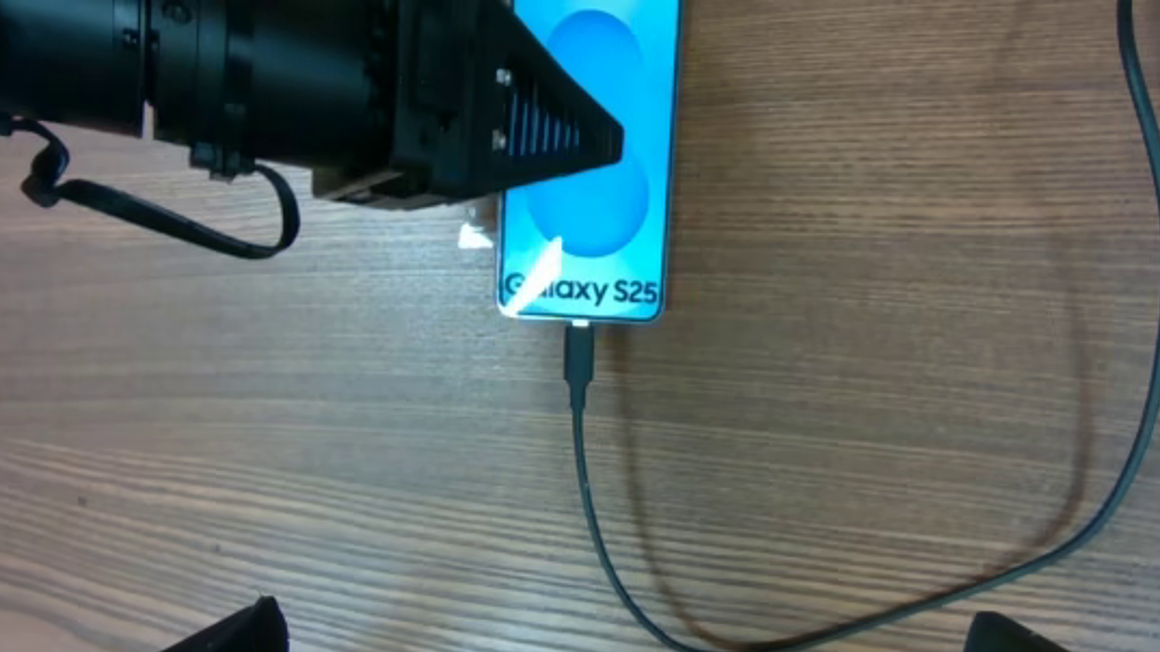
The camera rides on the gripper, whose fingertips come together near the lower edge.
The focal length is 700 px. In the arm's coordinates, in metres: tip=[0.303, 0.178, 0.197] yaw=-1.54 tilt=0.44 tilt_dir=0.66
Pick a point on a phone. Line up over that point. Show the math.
Phone: at (584, 223)
Going straight down, the gripper lands at: (758, 431)
Gap right in the image ≈ -0.068 m
Gap up in the image ≈ 0.085 m
Image right, in the arm's axes = (cos(yaw), sin(yaw)) = (cos(-1.54), sin(-1.54)) = (0.031, -1.000)
Image up, in the arm's axes = (-sin(yaw), cos(yaw)) = (1.000, 0.031)
Move = gap right * image right + gap up * image up = -0.068 * (0.031, -1.000) + 0.085 * (1.000, 0.031) = (0.083, 0.071) m
Goal = tip + move = (0.303, 0.178) + (0.083, 0.071) = (0.386, 0.249) m
Length of the move = sqrt(0.083^2 + 0.071^2) = 0.109 m
Already lined up (within 0.02 m)? 0.109 >= 0.02, so no
